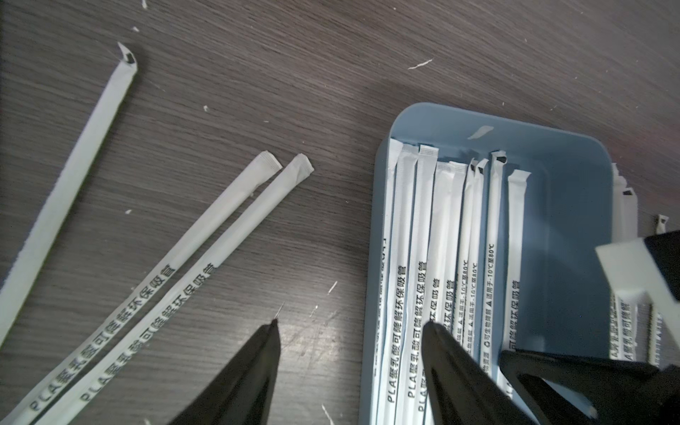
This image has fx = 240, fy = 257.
Before grasping the shallow blue-grey plastic tray at (563,323), does the gripper need to go left? Answer: No.
From the fingertips, how far forward (along the gripper axis) is the shallow blue-grey plastic tray at (563,323)? Answer in cm. Answer: 7.1 cm.
